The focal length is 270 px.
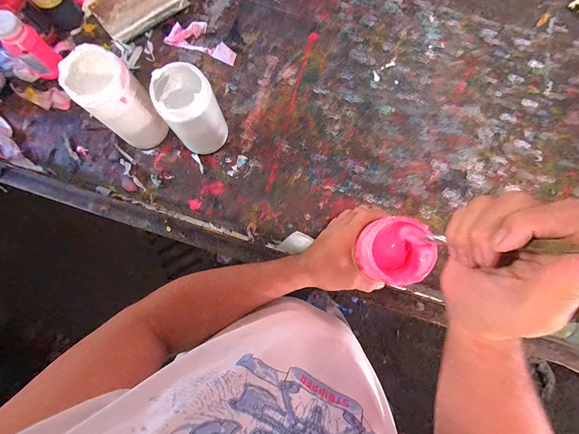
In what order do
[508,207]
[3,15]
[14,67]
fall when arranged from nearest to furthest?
[508,207] < [3,15] < [14,67]

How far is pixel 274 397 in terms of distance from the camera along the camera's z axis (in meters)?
0.253

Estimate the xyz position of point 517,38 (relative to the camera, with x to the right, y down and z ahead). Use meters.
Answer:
(0.512, -0.401, 0.607)

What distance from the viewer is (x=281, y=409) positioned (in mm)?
247

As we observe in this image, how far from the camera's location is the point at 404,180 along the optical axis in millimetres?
535

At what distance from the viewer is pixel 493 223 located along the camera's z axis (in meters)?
0.192

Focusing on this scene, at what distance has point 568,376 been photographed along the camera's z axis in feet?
4.269

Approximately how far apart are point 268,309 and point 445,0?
0.795m

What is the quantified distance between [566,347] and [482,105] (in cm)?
48.7

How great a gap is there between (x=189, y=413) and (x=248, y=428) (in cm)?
5.0

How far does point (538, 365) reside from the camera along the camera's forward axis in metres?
1.278

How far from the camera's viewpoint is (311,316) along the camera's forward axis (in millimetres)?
401

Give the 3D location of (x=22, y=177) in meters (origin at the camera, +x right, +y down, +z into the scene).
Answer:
(-0.555, -0.081, 0.548)

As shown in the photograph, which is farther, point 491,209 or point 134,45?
point 134,45

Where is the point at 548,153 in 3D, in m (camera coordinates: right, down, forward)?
(0.533, -0.131, 0.553)

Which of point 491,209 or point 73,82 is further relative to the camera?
point 73,82

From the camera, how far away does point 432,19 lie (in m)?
0.616

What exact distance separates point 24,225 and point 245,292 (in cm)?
149.9

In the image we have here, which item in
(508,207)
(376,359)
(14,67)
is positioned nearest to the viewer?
(508,207)

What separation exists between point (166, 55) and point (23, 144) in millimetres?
350

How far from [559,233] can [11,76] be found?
927 mm

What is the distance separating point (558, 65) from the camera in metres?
0.595

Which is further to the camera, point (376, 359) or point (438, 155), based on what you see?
point (376, 359)
